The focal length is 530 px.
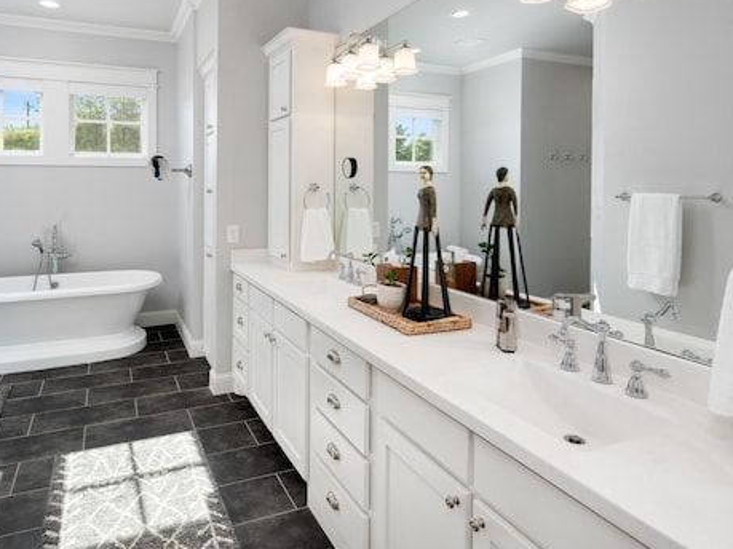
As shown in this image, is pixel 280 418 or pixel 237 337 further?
pixel 237 337

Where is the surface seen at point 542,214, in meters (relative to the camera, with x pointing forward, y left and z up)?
(1.81, -0.58, 0.20)

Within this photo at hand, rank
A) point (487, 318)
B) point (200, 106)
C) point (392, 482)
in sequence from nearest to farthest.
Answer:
point (392, 482) < point (487, 318) < point (200, 106)

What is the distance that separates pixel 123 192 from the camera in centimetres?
488

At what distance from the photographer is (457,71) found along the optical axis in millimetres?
2114

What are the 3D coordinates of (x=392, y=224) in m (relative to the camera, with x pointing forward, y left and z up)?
(2.65, -0.12, 0.25)

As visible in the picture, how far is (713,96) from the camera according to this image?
128 cm

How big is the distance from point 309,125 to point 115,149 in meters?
2.75

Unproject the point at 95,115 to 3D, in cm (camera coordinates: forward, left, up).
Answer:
(477, 257, 150)

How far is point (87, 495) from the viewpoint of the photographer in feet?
7.52

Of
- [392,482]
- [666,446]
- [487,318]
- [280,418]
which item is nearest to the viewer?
[666,446]

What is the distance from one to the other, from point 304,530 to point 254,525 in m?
0.20

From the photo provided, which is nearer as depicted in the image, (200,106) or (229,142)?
(229,142)

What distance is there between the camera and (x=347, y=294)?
2.61m

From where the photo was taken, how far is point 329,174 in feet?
10.5

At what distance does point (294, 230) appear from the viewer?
10.5 feet

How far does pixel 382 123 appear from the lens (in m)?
2.62

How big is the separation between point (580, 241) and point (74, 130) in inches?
185

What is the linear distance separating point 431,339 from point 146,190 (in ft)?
13.4

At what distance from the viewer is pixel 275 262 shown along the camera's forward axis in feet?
11.2

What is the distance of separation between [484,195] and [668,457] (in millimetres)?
1154

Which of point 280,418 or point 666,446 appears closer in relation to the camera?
point 666,446

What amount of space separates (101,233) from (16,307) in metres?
1.24
